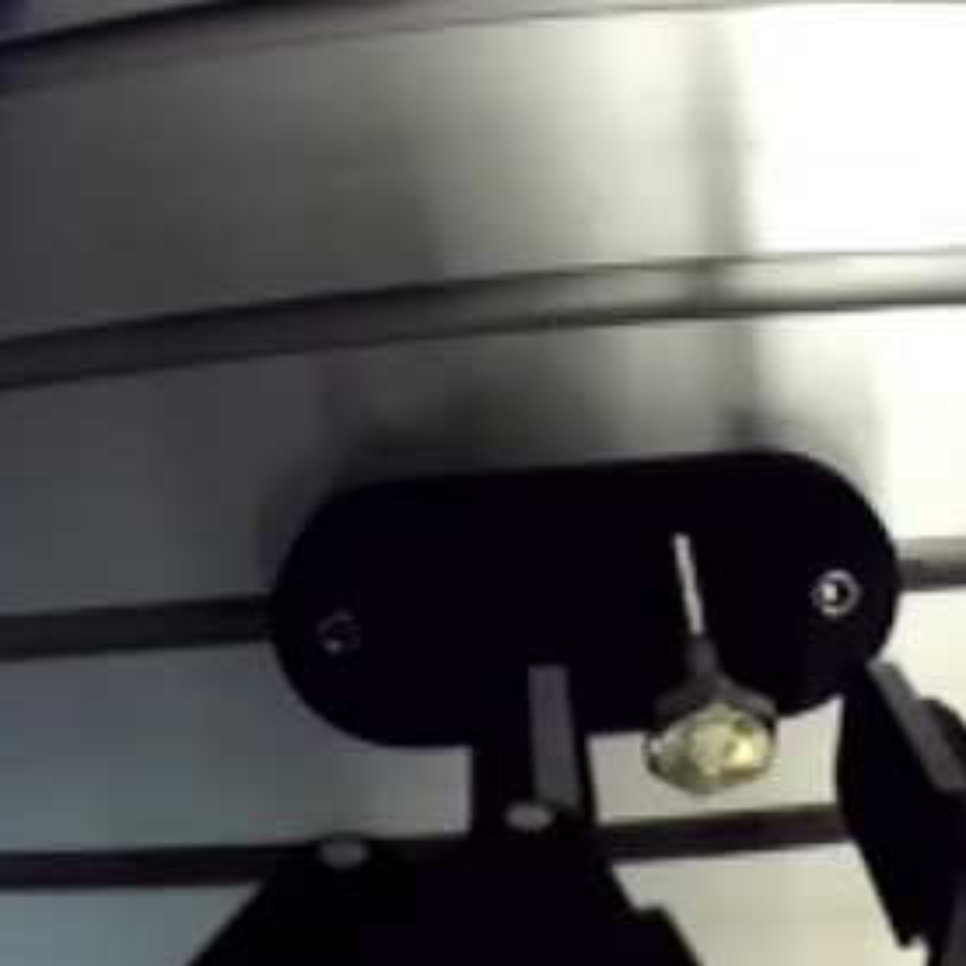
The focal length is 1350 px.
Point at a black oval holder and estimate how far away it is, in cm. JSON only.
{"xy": [435, 582], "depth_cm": 21.7}
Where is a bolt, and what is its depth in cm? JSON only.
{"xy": [708, 754], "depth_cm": 18.0}
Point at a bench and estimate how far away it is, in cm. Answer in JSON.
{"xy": [400, 372], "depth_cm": 21.6}
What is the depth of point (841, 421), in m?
0.22
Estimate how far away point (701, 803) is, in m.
0.24
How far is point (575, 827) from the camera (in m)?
0.14
